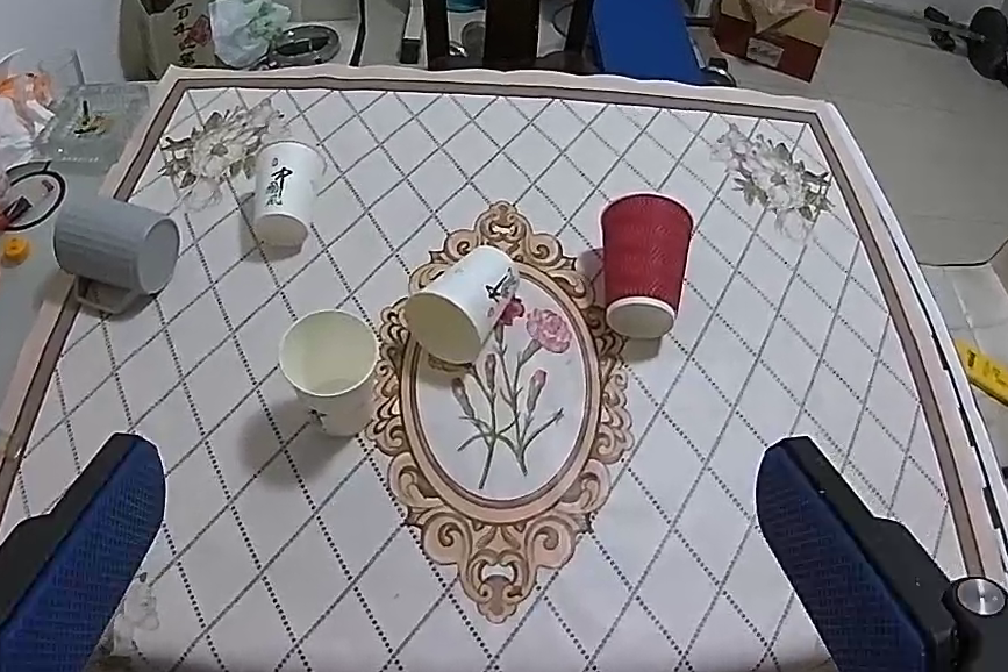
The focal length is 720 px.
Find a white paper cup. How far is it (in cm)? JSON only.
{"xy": [454, 315], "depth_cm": 55.5}
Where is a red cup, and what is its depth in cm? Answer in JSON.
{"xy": [648, 230], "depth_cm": 60.3}
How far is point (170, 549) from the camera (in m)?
0.467
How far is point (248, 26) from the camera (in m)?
1.370
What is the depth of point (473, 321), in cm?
54.9
